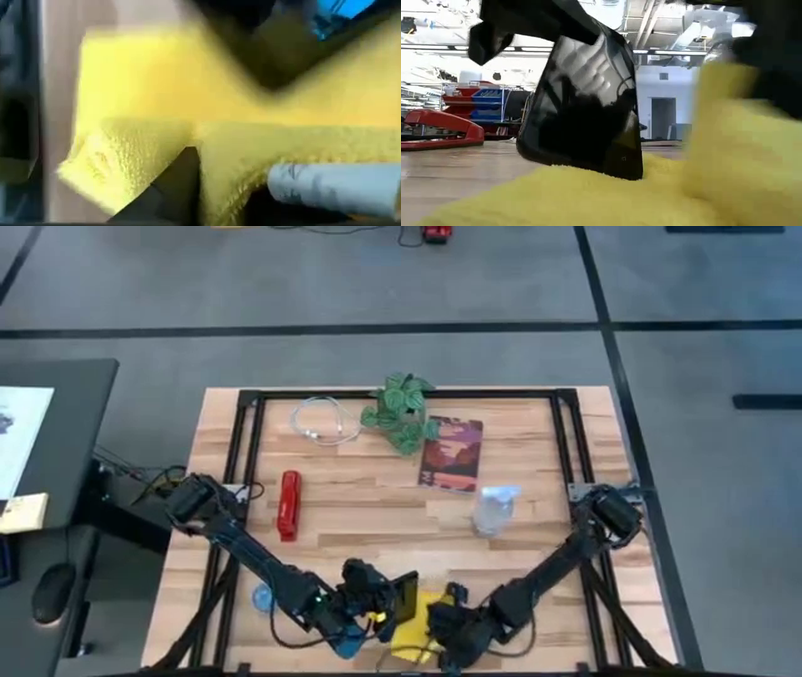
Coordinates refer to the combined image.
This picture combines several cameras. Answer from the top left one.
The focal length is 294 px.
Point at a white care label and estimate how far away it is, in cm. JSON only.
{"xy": [339, 187], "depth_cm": 5.6}
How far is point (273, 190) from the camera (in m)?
0.067
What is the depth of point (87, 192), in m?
0.133
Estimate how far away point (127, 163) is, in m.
0.115
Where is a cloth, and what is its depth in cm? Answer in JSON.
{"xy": [260, 164], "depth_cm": 7.7}
